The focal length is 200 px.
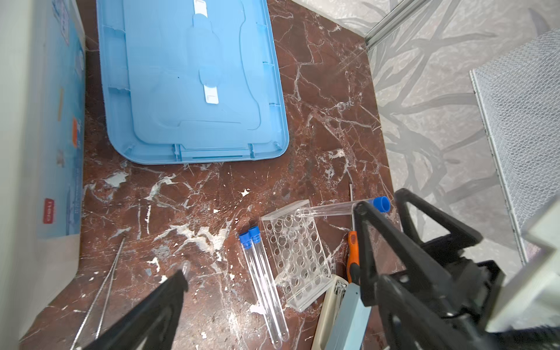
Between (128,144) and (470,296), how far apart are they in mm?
341

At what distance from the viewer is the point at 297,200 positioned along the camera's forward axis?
13.84 inches

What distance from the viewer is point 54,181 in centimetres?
13.7

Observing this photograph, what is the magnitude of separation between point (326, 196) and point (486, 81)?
323 mm

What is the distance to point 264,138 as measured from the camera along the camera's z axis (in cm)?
33.2

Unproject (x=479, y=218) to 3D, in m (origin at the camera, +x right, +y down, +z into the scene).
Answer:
(0.441, 0.091, 0.432)

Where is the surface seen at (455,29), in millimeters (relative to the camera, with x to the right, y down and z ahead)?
(412, -316, 457)

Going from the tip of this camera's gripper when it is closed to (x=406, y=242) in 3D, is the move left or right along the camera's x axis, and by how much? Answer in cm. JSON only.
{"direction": "right", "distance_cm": 9.6}

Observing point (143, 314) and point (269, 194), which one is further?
point (269, 194)

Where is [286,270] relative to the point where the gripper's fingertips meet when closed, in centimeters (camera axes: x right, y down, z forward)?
(1.3, 9.3, 22.1)

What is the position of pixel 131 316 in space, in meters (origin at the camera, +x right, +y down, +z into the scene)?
(-0.051, 0.046, 0.068)

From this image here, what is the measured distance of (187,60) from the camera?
289 mm

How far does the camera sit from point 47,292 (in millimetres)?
132

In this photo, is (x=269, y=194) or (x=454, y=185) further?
(x=454, y=185)

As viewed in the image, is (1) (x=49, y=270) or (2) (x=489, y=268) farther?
(2) (x=489, y=268)

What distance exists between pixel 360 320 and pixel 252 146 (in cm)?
29.7

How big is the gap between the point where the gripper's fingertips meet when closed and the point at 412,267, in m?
0.103

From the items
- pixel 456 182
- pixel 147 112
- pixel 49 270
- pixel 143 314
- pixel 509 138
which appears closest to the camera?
pixel 143 314

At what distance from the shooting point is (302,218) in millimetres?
347

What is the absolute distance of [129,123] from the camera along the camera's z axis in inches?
9.33

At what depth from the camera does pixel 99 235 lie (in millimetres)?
213

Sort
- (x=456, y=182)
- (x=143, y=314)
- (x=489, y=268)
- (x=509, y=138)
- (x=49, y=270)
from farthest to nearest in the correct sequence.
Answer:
(x=456, y=182) > (x=509, y=138) > (x=489, y=268) > (x=49, y=270) > (x=143, y=314)

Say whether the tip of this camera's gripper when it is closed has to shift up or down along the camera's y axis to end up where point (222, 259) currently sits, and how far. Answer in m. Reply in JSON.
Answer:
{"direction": "down", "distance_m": 0.059}

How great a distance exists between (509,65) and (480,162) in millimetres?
194

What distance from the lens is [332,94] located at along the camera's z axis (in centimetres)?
45.4

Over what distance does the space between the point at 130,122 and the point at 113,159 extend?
46mm

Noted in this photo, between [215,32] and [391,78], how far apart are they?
1.686 ft
